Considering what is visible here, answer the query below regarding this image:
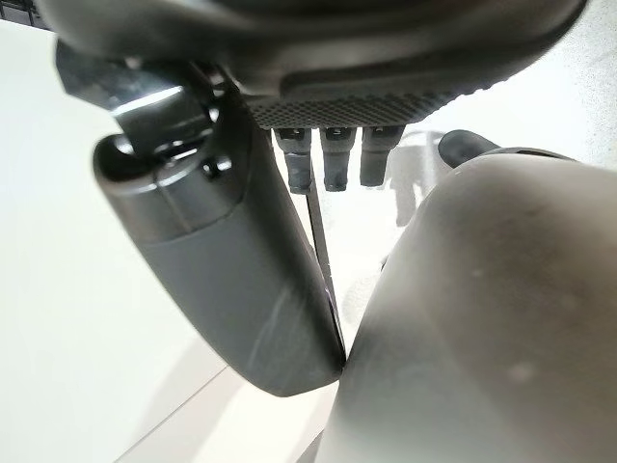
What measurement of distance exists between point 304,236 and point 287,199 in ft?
0.040

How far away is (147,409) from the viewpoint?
33.4 cm

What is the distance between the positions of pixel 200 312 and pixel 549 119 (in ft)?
2.220

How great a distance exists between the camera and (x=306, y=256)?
2.83 inches

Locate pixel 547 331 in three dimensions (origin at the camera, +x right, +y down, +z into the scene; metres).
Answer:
(0.051, 0.019, 0.062)

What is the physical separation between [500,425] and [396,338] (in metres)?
0.025

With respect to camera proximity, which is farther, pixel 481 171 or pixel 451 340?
pixel 481 171

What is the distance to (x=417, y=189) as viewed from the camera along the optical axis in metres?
0.622

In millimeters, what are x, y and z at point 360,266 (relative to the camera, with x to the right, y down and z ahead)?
(129, 64, 720)

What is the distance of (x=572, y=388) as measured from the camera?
2.08 inches

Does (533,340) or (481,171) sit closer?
(533,340)

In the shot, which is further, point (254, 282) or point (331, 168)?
point (331, 168)

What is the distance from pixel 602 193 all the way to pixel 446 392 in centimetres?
6.8

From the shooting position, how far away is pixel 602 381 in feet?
0.163

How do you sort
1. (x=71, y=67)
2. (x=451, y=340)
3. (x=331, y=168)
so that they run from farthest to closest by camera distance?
(x=331, y=168)
(x=451, y=340)
(x=71, y=67)

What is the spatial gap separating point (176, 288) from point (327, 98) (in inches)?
2.00

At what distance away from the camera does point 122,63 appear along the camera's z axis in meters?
0.045

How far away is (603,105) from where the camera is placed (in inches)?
18.96

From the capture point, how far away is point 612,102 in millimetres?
475

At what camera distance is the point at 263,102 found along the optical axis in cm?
6.4

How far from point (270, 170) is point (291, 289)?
28 millimetres

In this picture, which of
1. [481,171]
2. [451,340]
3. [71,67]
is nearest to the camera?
[71,67]

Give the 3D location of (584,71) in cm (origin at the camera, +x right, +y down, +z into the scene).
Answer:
(46.7, -28.5, 48.5)
